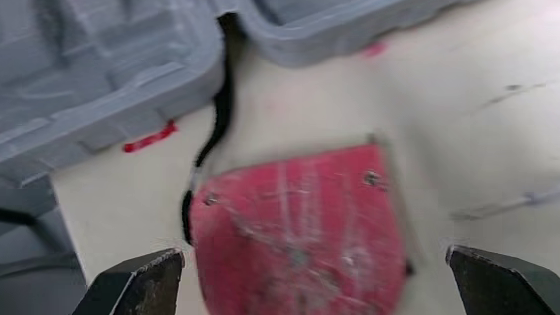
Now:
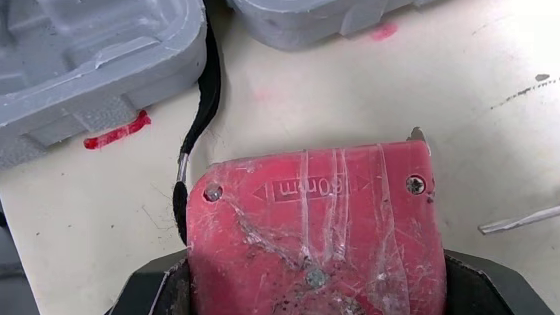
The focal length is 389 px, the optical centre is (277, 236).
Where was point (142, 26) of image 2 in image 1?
[171, 49]
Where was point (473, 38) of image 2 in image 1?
[452, 54]
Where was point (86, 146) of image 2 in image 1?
[125, 150]
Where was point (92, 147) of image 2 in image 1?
[130, 151]
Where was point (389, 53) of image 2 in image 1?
[379, 68]
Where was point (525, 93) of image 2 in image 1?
[497, 101]
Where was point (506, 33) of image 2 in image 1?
[482, 49]
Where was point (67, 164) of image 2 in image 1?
[110, 165]
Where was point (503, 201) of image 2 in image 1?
[475, 194]
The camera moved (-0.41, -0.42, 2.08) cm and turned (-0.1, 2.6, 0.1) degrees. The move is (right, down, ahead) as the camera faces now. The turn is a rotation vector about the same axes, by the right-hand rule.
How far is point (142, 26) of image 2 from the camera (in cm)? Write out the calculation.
Same point in image 1: (171, 49)
Lens distortion: small
With the camera's turn undone = (171, 49) rotated by (0.1, -2.6, -0.1) degrees = (151, 46)
Disparity in y = 46 − 26 = 20 px
Pixels from centre = 46 − 236 = -190 px
Depth = (focal length × move down − pixels from centre × move ahead) / disparity = (389 × (-0.42) − (-190) × 2.08) / 20 = (-163.38 − (-395.2)) / 20 = 231.82 / 20 = 11.6 cm
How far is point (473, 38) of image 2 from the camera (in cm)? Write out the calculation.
Same point in image 1: (452, 54)
Lens distortion: small
With the camera's turn undone = (452, 54) rotated by (0.1, -2.6, -0.1) degrees = (431, 56)
Disparity in x = 431 − 473 = -42 px
Pixels from centre = 431 − 277 = 154 px
Depth = (focal length × move right − pixels from centre × move ahead) / disparity = (389 × (-0.41) − 154 × 2.08) / (-42) = (-159.49 − 320.32) / (-42) = -479.81 / (-42) = 11.4 cm
